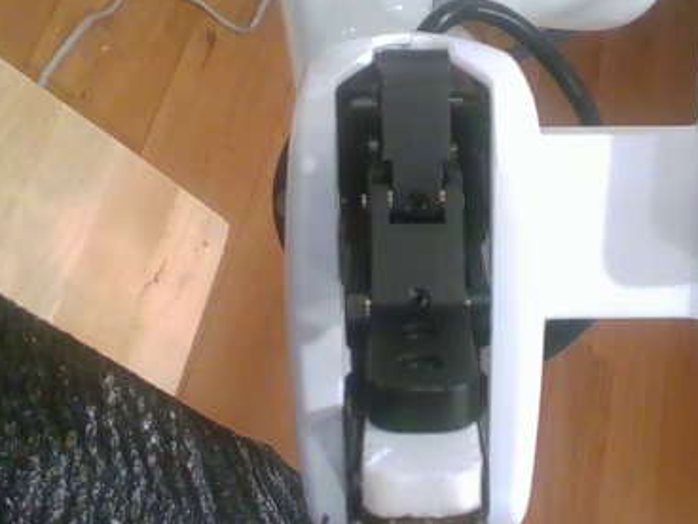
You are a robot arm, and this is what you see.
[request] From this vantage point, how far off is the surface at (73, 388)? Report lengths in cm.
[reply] Around 57.1 cm
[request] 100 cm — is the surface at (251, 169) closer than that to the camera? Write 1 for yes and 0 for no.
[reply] 0
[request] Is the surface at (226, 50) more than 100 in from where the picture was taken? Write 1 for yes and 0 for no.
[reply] 0
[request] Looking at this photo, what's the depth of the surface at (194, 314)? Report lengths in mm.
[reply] Around 771 mm
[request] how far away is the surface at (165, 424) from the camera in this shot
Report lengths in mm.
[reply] Around 604 mm
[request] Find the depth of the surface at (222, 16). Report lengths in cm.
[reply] Around 212.8 cm
